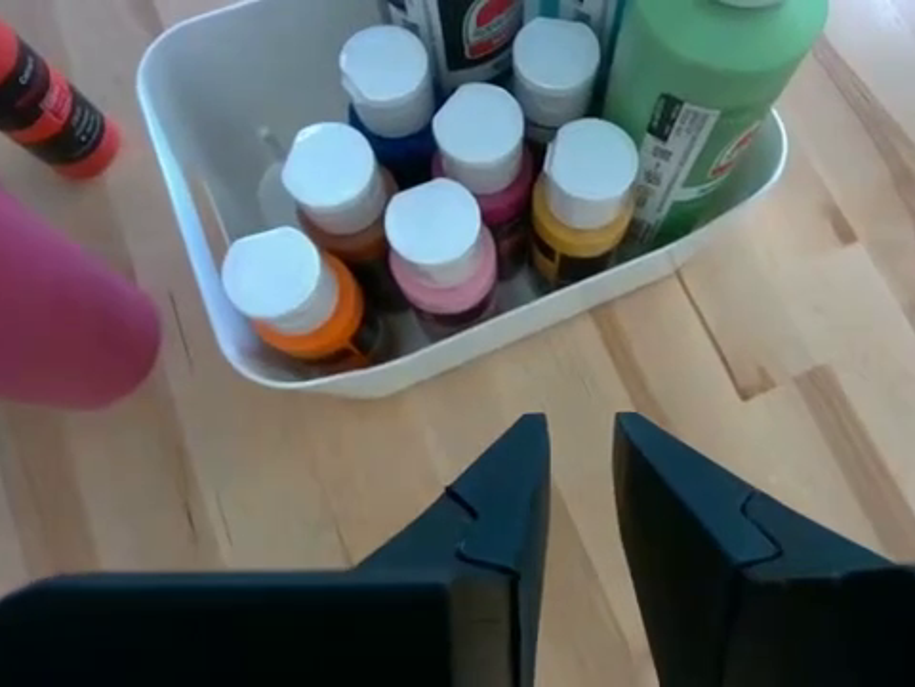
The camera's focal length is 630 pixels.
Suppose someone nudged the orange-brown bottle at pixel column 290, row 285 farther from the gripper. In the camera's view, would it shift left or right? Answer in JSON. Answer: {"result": "left"}
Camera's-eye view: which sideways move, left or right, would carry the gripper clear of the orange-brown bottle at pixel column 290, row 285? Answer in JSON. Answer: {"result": "right"}
